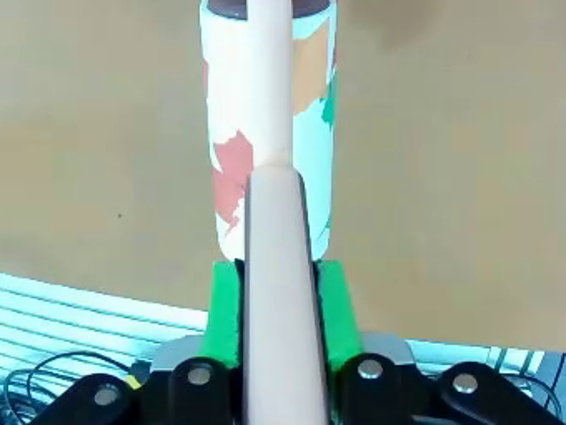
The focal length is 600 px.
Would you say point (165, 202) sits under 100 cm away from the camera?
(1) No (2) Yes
2

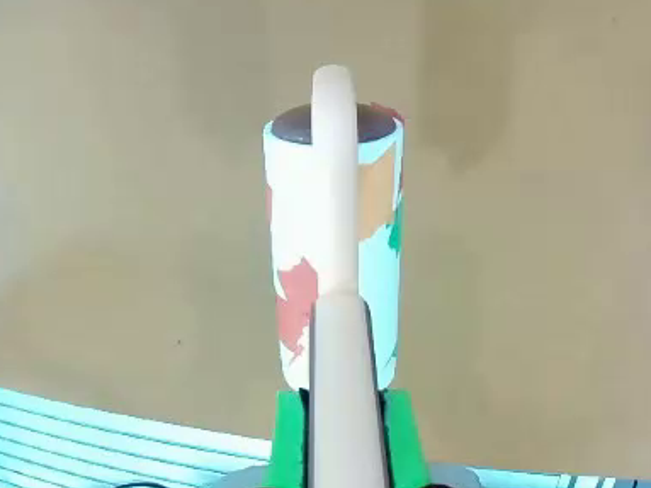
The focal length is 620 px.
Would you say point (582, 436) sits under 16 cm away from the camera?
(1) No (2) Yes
1

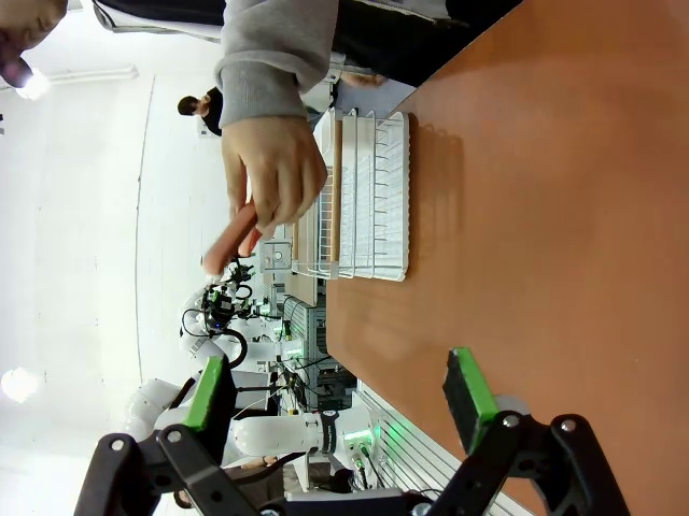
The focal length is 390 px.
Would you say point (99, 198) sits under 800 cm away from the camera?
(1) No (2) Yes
2

